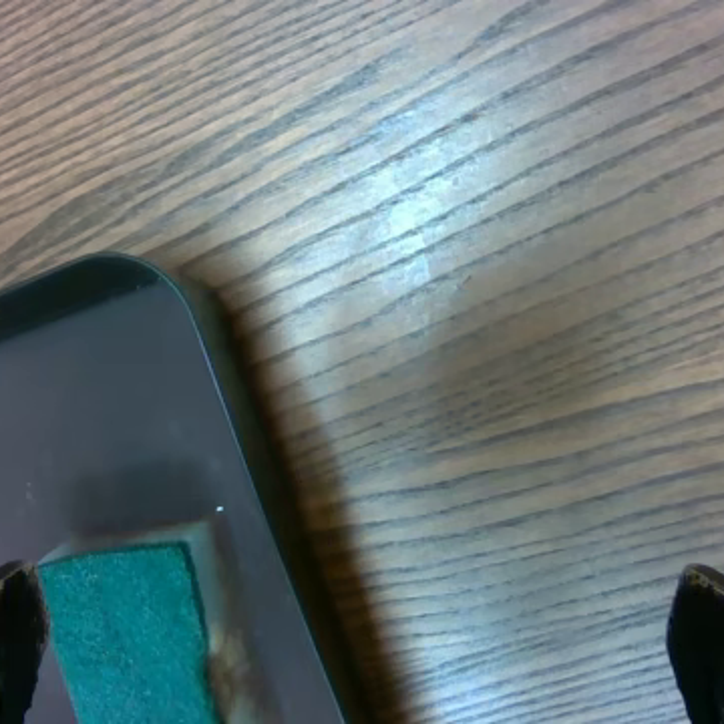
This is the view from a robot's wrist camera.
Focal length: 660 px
**Which side of the fingers is the green sponge on, and how far over?
[A] 7.4 centimeters to the left
[B] 7.4 centimeters to the right**
[A]

**How far forward along the gripper's pointing direction does the green sponge sit relative to the gripper's fingertips?
[A] 4.3 centimeters
[B] 16.8 centimeters
[C] 2.2 centimeters
[D] 8.5 centimeters**
[D]

